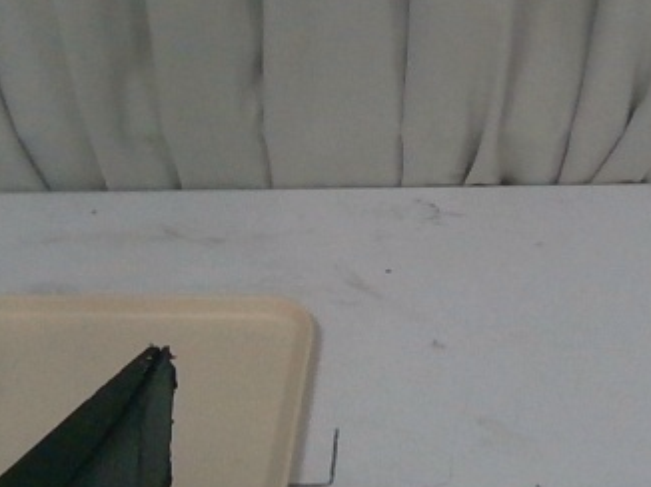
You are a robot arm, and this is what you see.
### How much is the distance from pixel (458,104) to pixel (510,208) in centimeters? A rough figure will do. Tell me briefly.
Straight line: 10 cm.

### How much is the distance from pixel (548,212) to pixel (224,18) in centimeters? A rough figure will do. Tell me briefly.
Straight line: 28 cm.

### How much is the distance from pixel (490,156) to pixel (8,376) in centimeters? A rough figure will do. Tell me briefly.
Straight line: 35 cm.

